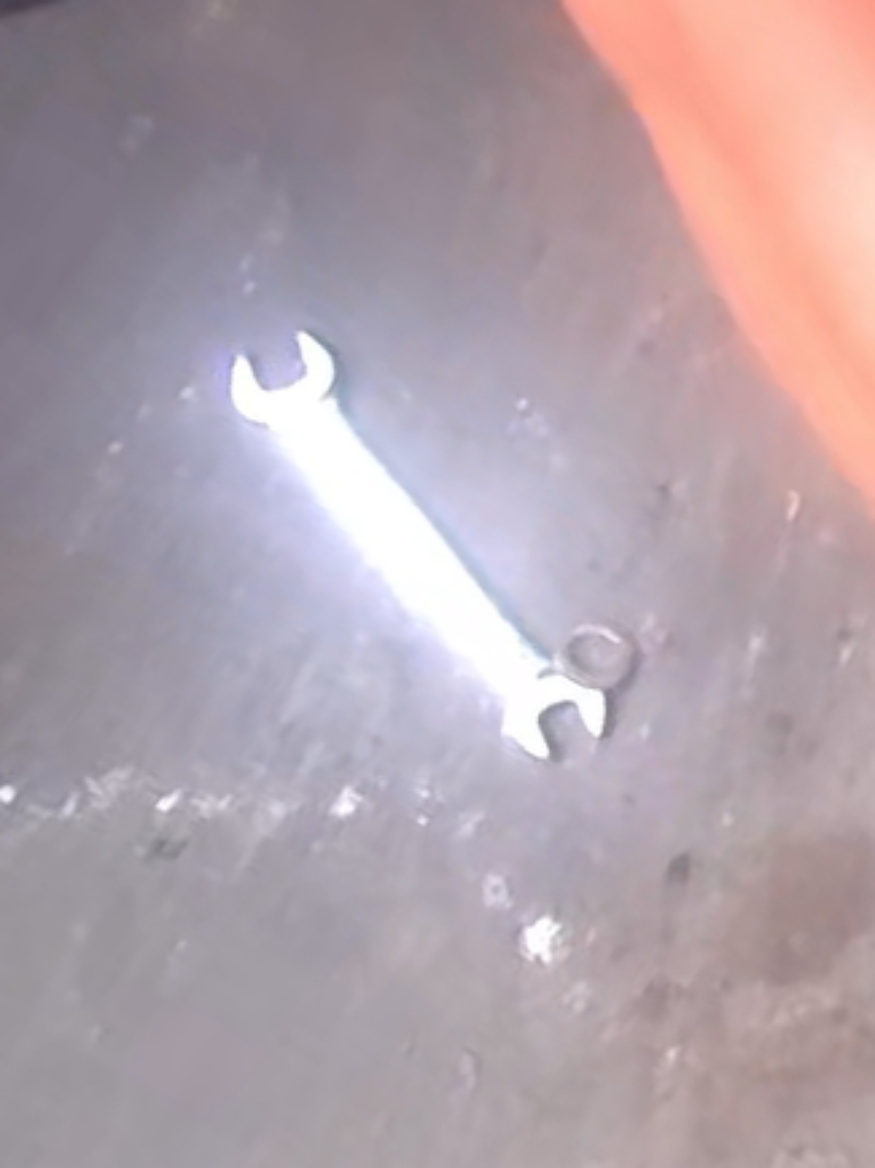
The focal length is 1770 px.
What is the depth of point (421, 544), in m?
0.497
